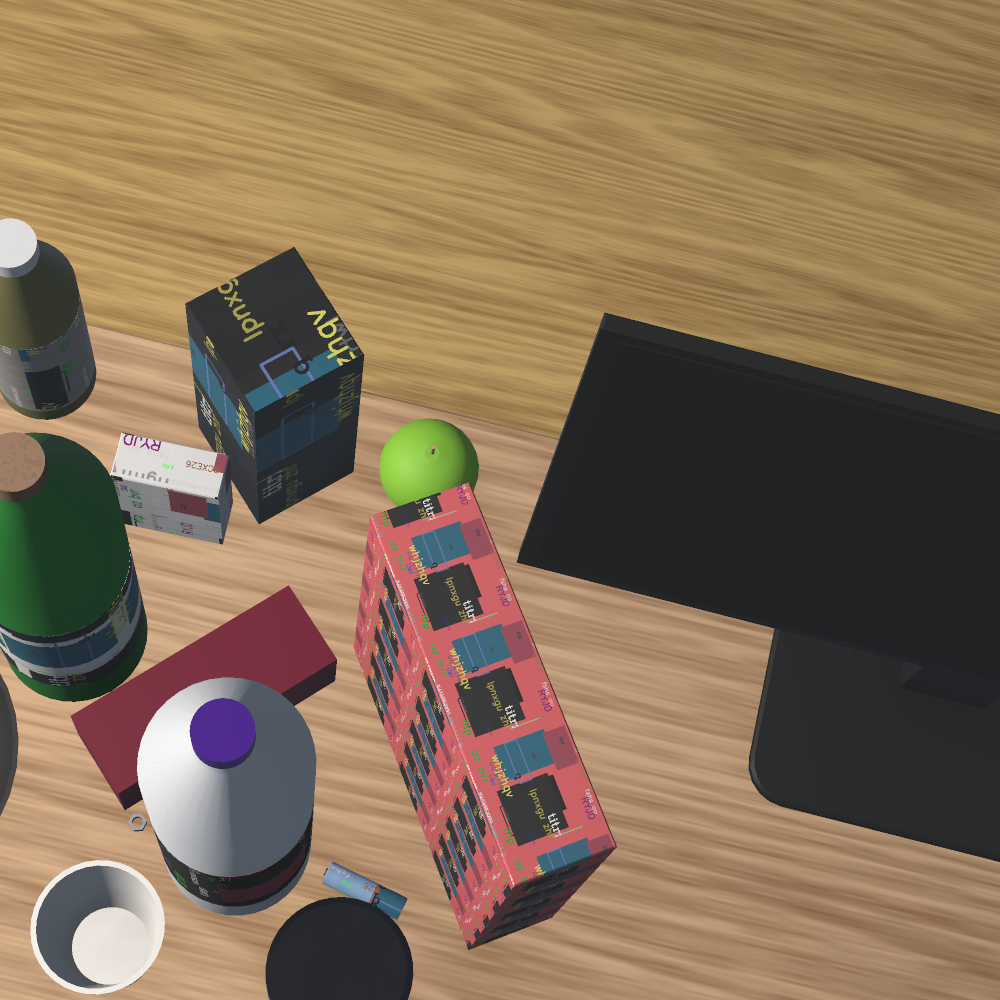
Is the block located at (229, 650) in excess of 180 cm from the lens? Answer yes or no.
No
Is the cup located at (97, 927) in excess of 200 cm from the lens? Answer yes or no.
No
Is the box located at (474, 719) in excess of 200 cm from the lens? Answer yes or no.
No
Is point (96, 319) in excess of 100 cm from the lens? Answer yes or no.
Yes
Is point (238, 381) in excess of 200 cm from the lens? Answer yes or no.
No
Is point (522, 599) in excess of 100 cm from the lens? Answer yes or no.
Yes
Need depth of point (666, 323) from the camera.
243 cm
